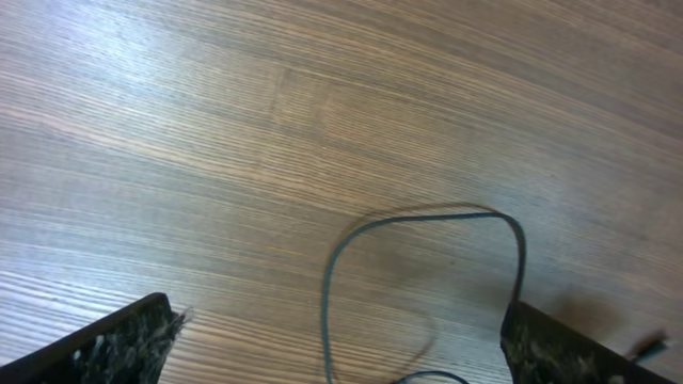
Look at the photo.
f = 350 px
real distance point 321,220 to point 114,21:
21.8 cm
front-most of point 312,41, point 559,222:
point 312,41
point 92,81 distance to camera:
25.9 cm
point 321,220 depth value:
30.3 cm
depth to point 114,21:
25.3 cm
